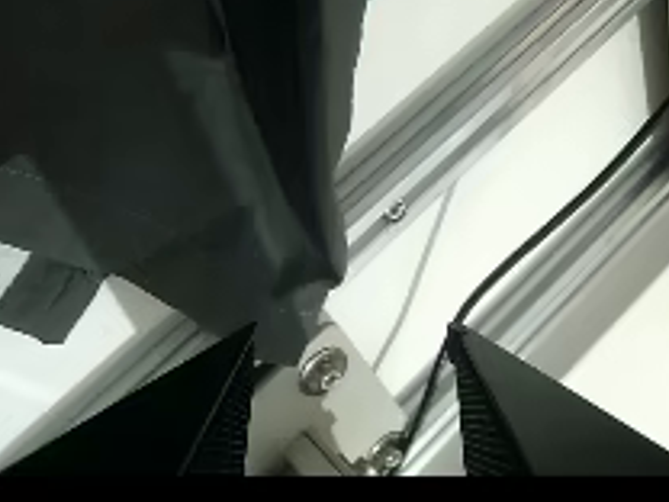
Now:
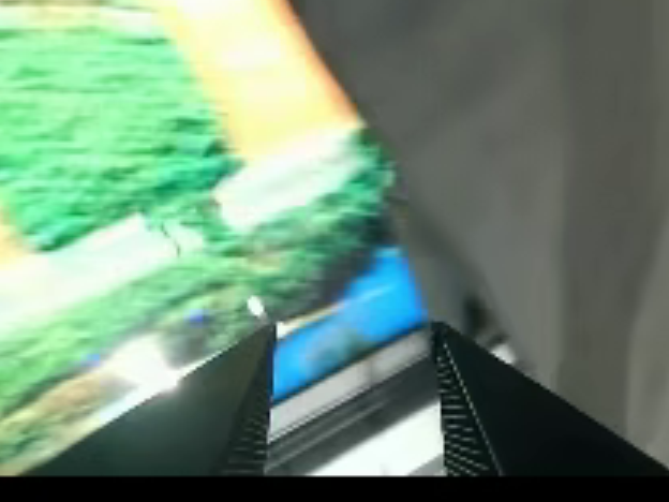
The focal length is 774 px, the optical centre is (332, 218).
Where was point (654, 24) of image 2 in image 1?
out of view
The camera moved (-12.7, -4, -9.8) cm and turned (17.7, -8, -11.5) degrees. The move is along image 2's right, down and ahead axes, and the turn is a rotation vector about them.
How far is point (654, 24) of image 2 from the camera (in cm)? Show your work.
In image 1: out of view, so can't triangulate
Depth by eye: about 27.1 cm
